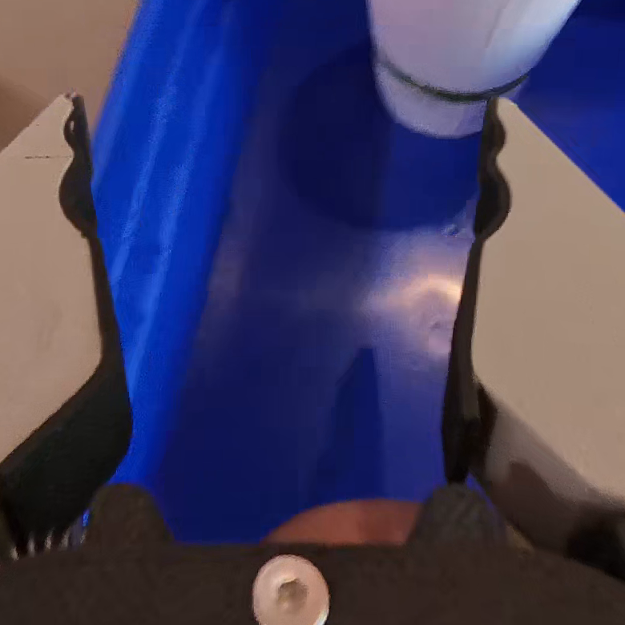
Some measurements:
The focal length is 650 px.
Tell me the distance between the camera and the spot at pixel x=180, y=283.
approximately 23.7 centimeters
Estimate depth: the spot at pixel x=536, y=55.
approximately 22.5 centimeters
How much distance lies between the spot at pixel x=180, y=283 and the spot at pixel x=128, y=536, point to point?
approximately 18.0 centimeters
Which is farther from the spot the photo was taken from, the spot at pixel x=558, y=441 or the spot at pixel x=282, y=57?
the spot at pixel x=282, y=57
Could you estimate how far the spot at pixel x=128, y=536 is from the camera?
approximately 6.3 centimeters
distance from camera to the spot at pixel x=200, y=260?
approximately 25.2 centimeters
